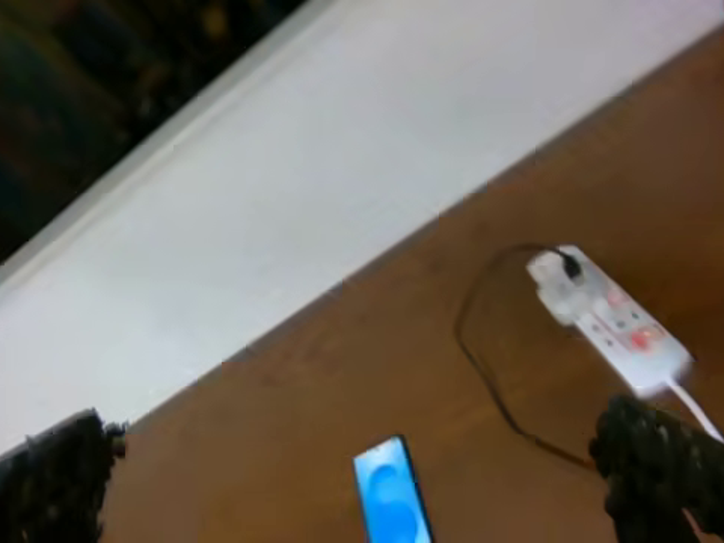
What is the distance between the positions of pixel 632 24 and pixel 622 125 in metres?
0.139

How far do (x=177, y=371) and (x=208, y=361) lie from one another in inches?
2.41

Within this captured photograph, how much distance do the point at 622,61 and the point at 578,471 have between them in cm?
58.5

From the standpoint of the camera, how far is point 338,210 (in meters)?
0.762

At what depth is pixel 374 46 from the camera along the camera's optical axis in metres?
0.626

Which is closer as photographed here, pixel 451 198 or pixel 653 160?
pixel 653 160

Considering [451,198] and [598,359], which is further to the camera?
[451,198]

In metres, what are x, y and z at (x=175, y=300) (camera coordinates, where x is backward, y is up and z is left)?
(-0.785, -0.048, 0.305)

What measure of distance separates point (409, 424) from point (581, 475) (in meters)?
0.210

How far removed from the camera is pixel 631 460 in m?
0.087

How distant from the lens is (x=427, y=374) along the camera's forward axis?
0.664 metres

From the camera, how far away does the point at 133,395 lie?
2.918 feet

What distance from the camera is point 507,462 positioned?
1.793 ft

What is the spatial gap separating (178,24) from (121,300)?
127.7 cm

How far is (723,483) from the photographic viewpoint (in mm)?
68

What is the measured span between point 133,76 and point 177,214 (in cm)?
129.0

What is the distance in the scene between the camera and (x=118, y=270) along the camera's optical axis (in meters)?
0.722

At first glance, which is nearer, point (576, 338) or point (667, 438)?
point (667, 438)

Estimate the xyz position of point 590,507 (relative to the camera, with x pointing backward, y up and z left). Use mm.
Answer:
(-481, -228, -220)

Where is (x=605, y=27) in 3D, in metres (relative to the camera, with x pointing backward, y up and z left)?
(-0.695, 0.341, -0.340)

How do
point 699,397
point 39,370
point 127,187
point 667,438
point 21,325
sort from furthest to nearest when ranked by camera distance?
point 39,370 > point 21,325 > point 127,187 > point 699,397 > point 667,438

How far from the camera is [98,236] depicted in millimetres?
681

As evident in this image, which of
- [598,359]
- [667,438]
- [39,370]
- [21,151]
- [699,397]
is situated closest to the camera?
[667,438]
